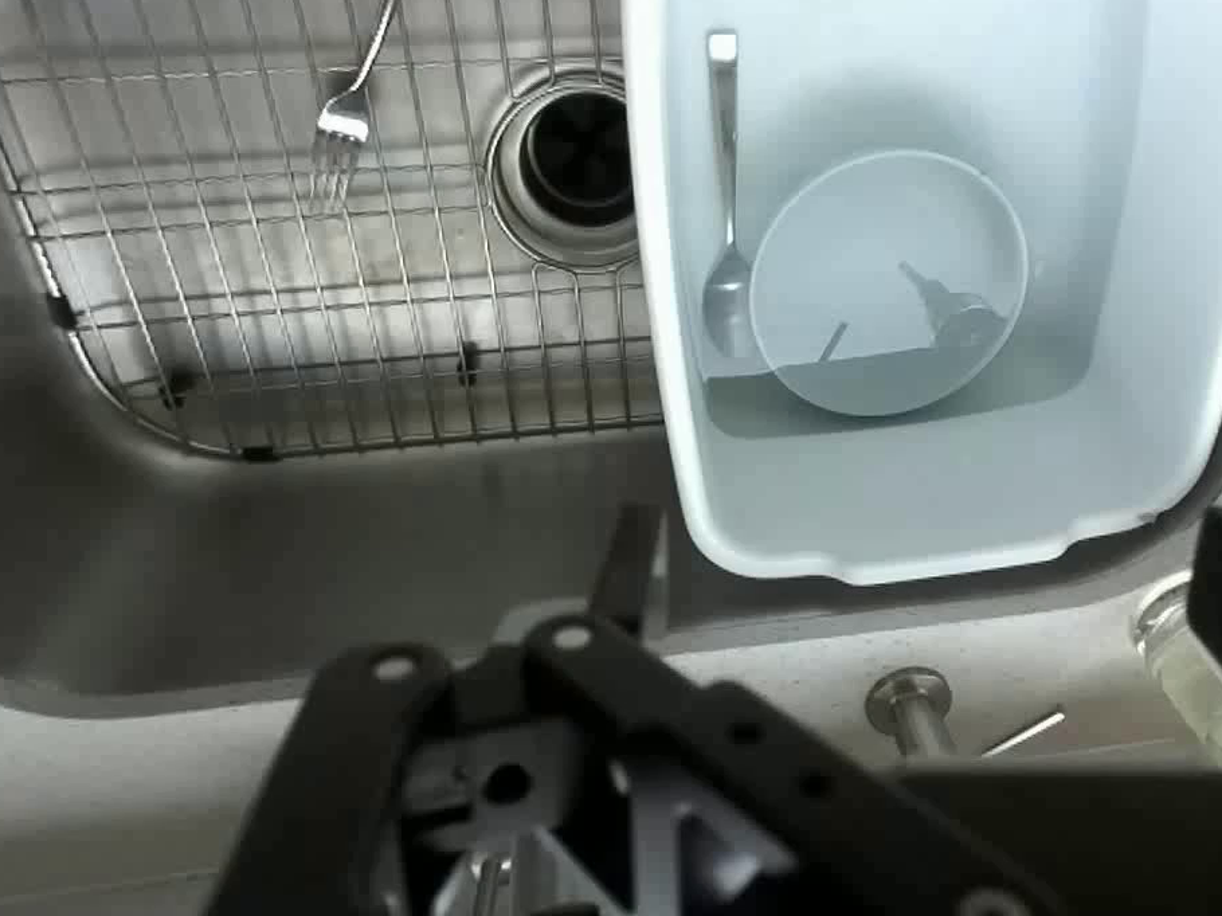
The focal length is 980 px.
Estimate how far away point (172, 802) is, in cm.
55.8
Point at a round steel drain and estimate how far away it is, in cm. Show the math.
Pixel: (557, 168)
Edge pixels: (550, 79), (567, 269)
Span in the image = sqrt((567 - 550)**2 + (269 - 79)**2) = 191 px
True span ~ 12.1 cm
Distance from the camera = focal length * true span / span in the image = 980 * 12.1 / 191 = 62.1 cm
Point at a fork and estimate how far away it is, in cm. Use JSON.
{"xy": [343, 121], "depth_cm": 57.6}
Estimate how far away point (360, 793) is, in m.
0.090
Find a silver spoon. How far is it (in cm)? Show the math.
Pixel: (731, 276)
Edge pixels: (711, 33), (731, 356)
Span in the image = sqrt((731 - 711)**2 + (356 - 33)**2) = 324 px
True span ~ 18.9 cm
Distance from the camera = focal length * true span / span in the image = 980 * 18.9 / 324 = 57.2 cm
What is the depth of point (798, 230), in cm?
56.4
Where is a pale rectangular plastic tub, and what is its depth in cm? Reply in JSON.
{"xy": [1089, 67], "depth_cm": 52.4}
